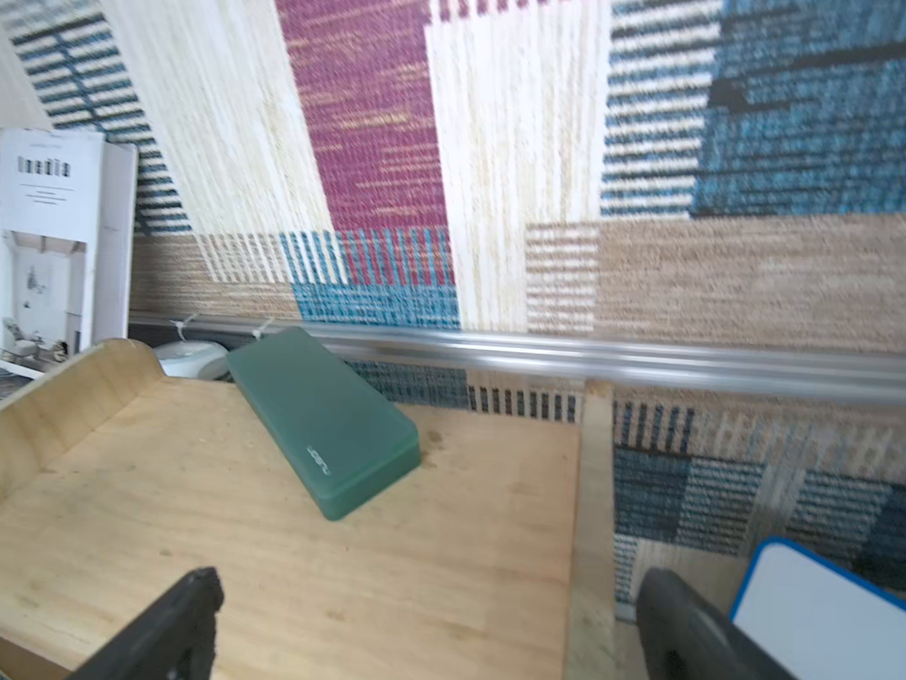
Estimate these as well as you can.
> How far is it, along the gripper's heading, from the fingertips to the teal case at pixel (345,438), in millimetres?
162 millimetres
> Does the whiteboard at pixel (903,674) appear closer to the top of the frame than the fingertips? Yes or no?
no
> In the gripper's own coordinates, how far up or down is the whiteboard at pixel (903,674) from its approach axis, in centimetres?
down 25 centimetres
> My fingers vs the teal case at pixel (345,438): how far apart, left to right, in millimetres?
left 54 millimetres
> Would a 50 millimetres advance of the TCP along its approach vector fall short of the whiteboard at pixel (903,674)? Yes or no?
yes
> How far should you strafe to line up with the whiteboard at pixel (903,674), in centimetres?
right 34 centimetres
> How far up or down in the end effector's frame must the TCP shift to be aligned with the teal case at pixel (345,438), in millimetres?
down 85 millimetres
